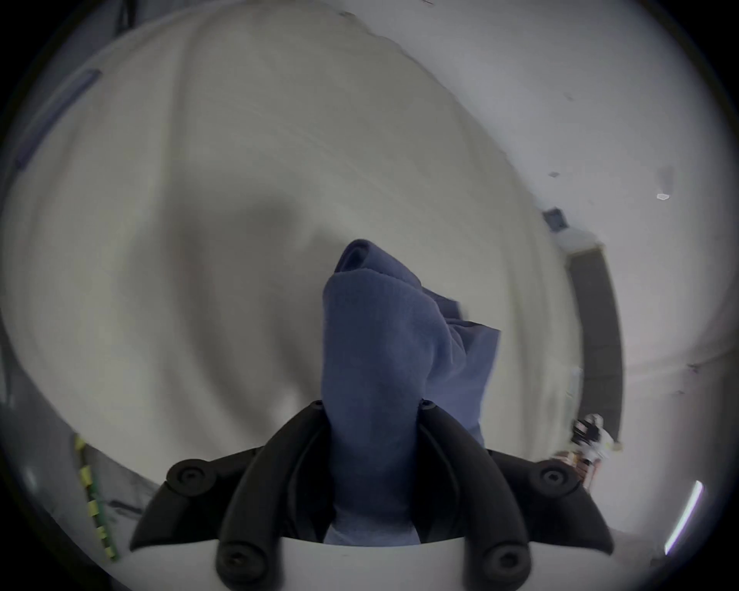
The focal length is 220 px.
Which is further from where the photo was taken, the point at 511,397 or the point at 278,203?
the point at 511,397

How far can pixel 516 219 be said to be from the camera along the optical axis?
14.19 inches

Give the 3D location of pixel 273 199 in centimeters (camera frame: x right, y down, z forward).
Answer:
(-6.4, -6.5, 12.8)

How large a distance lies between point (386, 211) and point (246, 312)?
0.138m

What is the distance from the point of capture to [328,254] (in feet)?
0.473

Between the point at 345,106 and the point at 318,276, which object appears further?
the point at 345,106

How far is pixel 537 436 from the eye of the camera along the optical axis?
0.320 meters

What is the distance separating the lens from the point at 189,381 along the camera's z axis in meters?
0.085

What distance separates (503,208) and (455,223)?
0.189 meters

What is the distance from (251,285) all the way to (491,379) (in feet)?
0.886

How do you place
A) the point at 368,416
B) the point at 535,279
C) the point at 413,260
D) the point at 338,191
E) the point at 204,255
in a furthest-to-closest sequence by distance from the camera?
the point at 535,279, the point at 413,260, the point at 338,191, the point at 204,255, the point at 368,416

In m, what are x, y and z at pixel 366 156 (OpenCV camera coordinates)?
(-0.003, -0.133, 0.181)

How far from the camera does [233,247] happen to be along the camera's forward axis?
0.111 m

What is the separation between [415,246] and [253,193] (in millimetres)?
141

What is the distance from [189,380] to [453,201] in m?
0.300

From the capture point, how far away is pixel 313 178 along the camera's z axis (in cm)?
14.9

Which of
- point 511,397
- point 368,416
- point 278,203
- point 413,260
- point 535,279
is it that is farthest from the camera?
point 535,279

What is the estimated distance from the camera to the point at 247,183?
0.119m

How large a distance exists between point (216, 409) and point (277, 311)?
68 millimetres

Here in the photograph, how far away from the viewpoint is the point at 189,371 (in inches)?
3.39

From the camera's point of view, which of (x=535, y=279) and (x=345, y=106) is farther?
(x=535, y=279)

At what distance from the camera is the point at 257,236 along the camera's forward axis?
0.119m

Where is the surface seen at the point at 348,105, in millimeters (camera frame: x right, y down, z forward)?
(-23, -213, 182)
